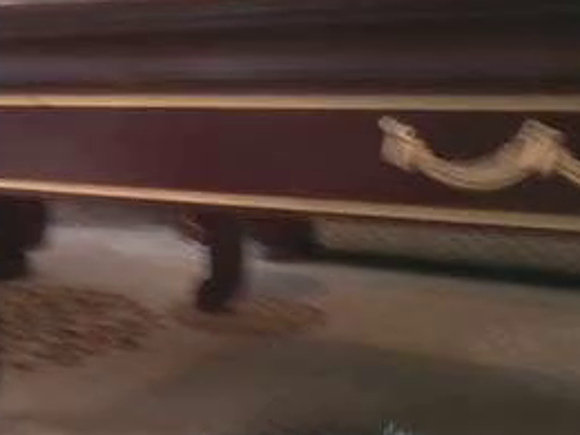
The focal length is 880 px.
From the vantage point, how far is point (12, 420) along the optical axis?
106.5 cm

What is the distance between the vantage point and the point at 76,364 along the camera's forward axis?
4.243 feet

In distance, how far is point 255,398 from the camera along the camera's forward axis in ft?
3.943

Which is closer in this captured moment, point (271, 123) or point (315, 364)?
point (271, 123)

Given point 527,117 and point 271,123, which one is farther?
point 271,123

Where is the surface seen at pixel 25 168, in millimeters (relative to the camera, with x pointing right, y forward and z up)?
(-284, 912, 54)

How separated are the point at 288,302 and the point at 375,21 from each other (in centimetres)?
105.8

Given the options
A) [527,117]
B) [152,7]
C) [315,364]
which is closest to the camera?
[527,117]

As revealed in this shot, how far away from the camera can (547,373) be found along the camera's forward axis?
4.485ft

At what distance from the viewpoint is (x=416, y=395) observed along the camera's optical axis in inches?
48.63

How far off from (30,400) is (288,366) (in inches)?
15.89

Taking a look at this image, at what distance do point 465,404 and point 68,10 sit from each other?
0.742 meters

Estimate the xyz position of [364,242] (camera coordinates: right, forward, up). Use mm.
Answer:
(163, 2055, -57)

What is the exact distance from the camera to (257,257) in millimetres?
2138

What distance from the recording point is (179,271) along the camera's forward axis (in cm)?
198.8

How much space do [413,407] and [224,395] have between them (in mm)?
251

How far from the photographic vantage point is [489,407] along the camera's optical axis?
1.209 meters

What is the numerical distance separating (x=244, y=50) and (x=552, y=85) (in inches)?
10.06

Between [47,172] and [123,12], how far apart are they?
0.199 metres

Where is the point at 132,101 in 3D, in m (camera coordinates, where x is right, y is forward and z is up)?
(-0.154, 0.845, 0.114)

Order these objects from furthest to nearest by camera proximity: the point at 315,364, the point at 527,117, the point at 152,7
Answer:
the point at 315,364 → the point at 152,7 → the point at 527,117

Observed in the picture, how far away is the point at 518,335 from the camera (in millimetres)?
1560
